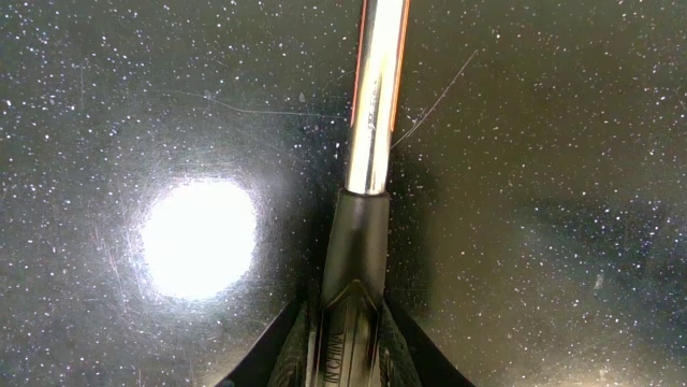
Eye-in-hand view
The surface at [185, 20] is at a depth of 8 centimeters.
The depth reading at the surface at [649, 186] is 9 centimeters.
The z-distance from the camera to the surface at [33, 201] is 9 centimeters.
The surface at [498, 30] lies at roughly 8 centimeters from the camera.
